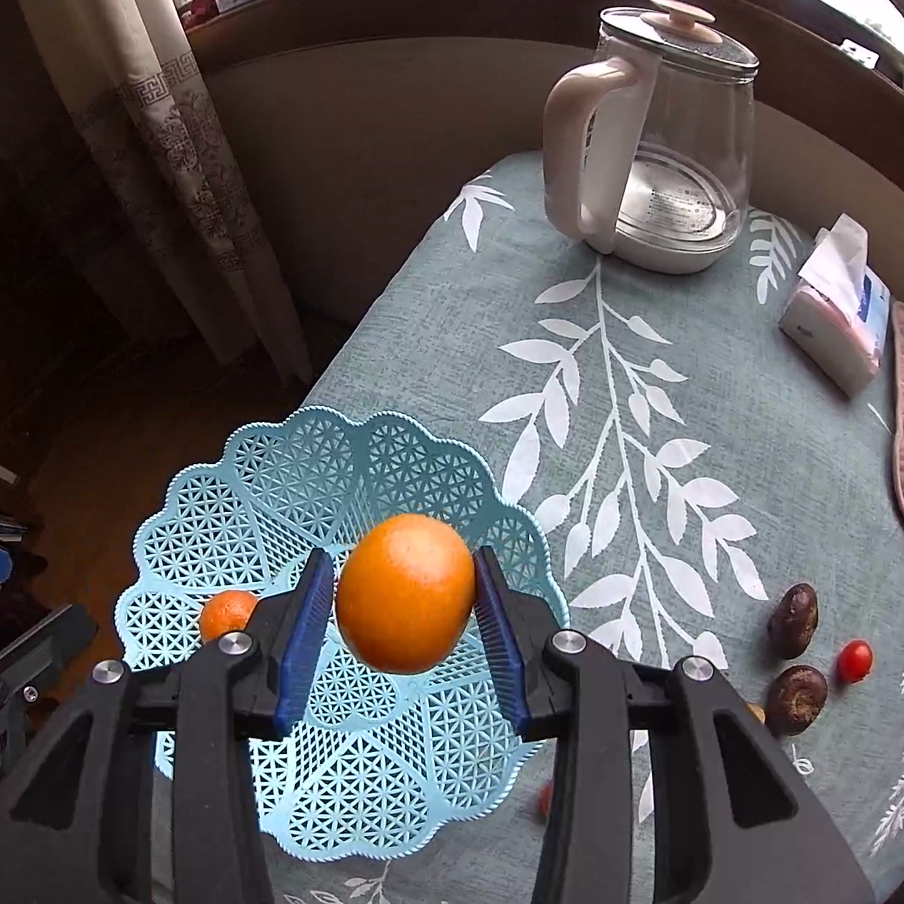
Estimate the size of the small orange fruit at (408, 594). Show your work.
True size ≈ 3.2 cm
Edges: (341, 572), (469, 615)
Size in pixels = sqrt((469 - 341)^2 + (615 - 572)^2) = 135 px
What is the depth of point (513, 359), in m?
0.26
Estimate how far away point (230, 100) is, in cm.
57.0
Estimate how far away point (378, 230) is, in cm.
75.8
